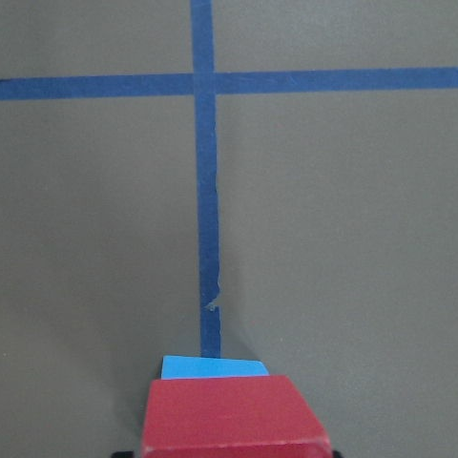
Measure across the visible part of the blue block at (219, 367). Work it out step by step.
Real span ~ 4.9 cm
Endpoints: (162, 367), (264, 367)
Apparent span = 264 - 162 = 102 px
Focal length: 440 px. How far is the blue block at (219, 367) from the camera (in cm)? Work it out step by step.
Depth = focal length * real span / apparent span = 440 * 4.9 / 102 = 21.1 cm
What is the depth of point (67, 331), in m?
0.212
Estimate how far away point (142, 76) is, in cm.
20.7
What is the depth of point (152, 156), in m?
0.209
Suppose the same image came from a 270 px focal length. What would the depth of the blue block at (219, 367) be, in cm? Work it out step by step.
Depth = focal length * real span / apparent span = 270 * 4.9 / 102 = 13.0 cm
